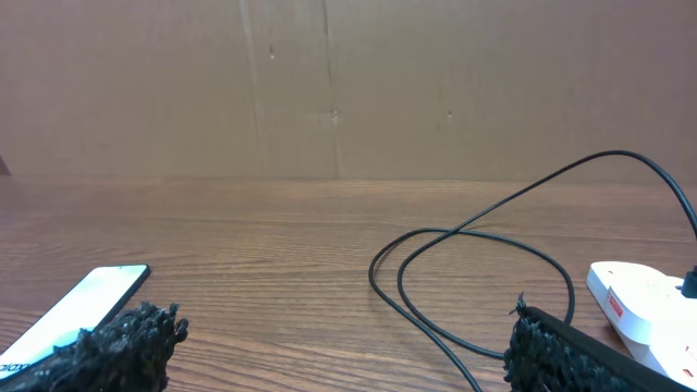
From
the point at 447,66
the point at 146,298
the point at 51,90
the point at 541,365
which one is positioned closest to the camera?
the point at 541,365

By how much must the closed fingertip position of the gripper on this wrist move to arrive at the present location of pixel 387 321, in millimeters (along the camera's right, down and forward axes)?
(40, 86, 242)

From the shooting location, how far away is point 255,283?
15.78 inches

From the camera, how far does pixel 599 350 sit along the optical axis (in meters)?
0.068

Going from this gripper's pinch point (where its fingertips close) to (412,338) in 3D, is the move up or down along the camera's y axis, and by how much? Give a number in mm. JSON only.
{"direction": "down", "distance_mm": 94}

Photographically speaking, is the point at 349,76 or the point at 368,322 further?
the point at 349,76

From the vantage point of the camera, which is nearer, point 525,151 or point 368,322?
point 368,322

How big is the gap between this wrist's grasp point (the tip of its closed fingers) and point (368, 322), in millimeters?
258

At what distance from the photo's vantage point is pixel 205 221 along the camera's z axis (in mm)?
541

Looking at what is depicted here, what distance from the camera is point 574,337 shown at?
0.074 meters

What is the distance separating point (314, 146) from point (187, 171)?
277 mm

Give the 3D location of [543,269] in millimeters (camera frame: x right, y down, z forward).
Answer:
(217, 82, 385)

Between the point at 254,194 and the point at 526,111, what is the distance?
460mm

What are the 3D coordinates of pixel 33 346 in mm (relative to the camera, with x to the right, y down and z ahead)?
(-295, 144, 331)

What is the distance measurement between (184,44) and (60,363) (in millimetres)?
648

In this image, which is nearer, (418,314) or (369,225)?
(418,314)

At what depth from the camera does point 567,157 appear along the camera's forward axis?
1.807 feet

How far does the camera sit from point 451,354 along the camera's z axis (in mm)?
281

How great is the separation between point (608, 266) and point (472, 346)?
0.521ft

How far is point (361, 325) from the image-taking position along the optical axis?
1.097 feet

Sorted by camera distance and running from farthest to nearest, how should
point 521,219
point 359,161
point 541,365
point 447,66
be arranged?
point 359,161
point 447,66
point 521,219
point 541,365

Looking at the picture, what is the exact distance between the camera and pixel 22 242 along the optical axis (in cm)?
52.6

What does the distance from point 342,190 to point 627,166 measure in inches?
17.60

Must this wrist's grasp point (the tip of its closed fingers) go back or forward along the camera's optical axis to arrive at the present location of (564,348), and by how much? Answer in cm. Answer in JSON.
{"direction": "back", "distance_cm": 2.1}

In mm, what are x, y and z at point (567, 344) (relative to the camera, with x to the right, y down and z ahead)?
(47, 31, 73)

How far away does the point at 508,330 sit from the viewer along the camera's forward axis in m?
0.315

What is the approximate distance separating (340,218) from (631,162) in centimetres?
45.4
